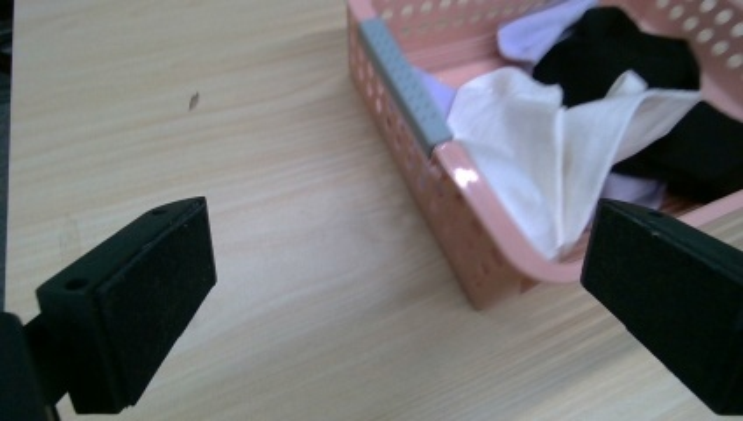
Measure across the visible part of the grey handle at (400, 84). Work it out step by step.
Actual size ≈ 1.4 cm
Opposite edges: (390, 90), (419, 74)
Size in the image = √((419 − 390)² + (90 − 74)²) = 33 px
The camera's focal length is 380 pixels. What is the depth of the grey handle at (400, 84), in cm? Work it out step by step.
Depth = focal length × actual size ÷ size in the image = 380 × 1.4 ÷ 33 = 16.1 cm
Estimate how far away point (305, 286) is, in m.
0.204
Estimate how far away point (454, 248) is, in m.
0.200
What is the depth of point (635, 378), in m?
0.194
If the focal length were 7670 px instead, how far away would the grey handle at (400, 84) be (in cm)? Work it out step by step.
Depth = focal length × actual size ÷ size in the image = 7670 × 1.4 ÷ 33 = 325.4 cm
